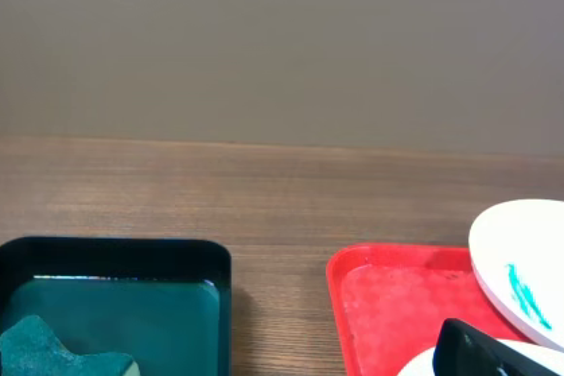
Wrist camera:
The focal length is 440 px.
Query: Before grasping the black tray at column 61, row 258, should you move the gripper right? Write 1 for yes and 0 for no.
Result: 0
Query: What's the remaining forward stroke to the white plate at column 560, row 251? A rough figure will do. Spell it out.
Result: twenty-five centimetres
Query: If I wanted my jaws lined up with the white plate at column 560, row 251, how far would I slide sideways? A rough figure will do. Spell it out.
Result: right thirty centimetres
